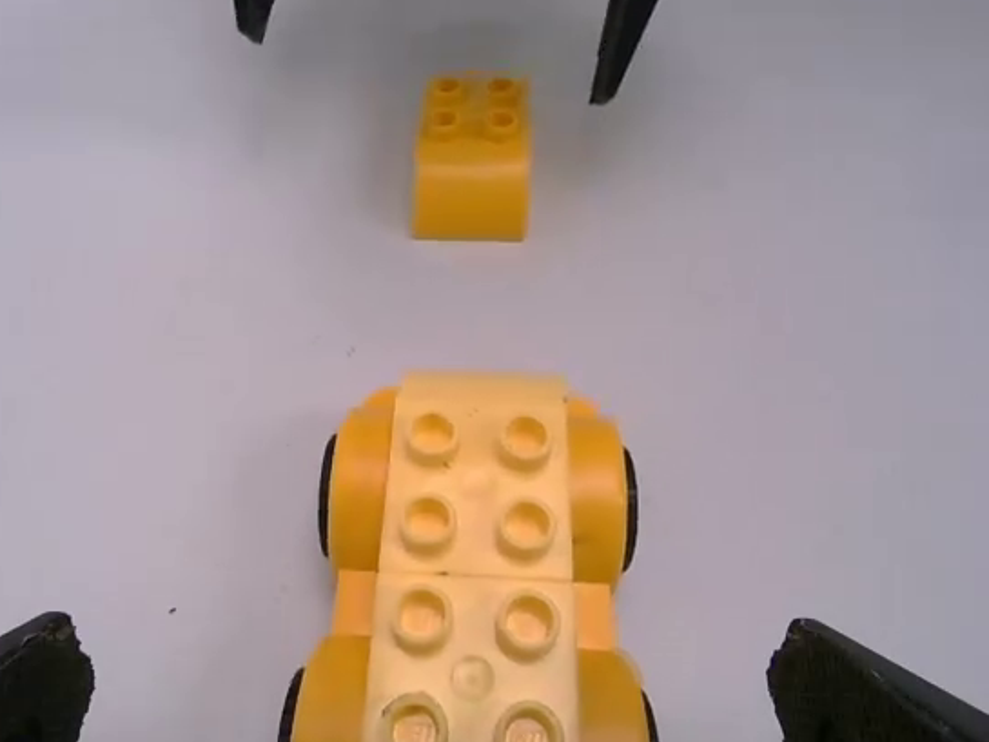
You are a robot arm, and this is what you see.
**How far is the orange-yellow block from the end effector fingertips in inches?**
Around 5.4 in

